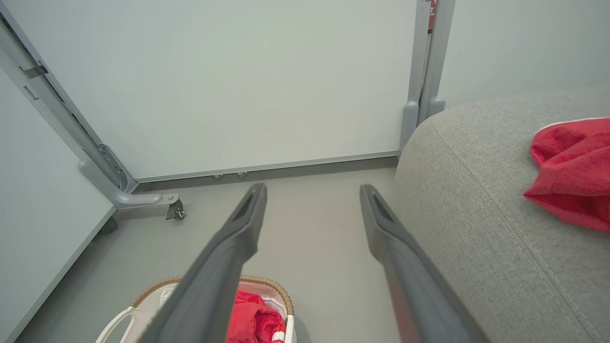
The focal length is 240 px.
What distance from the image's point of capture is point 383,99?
630mm

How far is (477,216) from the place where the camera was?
243mm

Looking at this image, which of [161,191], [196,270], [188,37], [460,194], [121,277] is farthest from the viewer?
[161,191]

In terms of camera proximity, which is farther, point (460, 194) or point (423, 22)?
point (423, 22)

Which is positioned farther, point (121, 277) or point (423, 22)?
point (121, 277)

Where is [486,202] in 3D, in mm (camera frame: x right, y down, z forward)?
(191, 34, 242)

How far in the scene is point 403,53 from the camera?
0.559 meters

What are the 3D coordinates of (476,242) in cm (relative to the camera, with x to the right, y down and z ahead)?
(17.6, 7.4, 23.5)

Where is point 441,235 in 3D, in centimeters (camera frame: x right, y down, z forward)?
(16.9, 8.1, 28.5)

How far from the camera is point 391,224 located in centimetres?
8.5

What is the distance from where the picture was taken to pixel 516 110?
1.017 feet

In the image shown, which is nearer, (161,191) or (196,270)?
(196,270)

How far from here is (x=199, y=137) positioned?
71.9cm

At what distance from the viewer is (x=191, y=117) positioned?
676mm

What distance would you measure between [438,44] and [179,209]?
2.790 feet

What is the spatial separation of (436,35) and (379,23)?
5.67 inches

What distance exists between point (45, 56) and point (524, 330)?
1.027m

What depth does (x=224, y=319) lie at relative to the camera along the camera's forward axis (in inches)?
2.60

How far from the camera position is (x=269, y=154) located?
75.2 cm

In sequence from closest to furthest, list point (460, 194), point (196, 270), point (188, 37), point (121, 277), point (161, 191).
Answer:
point (196, 270) < point (460, 194) < point (188, 37) < point (121, 277) < point (161, 191)

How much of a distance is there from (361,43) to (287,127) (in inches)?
11.46

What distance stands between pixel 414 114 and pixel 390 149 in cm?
12.9

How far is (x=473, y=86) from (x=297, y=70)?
0.465 m
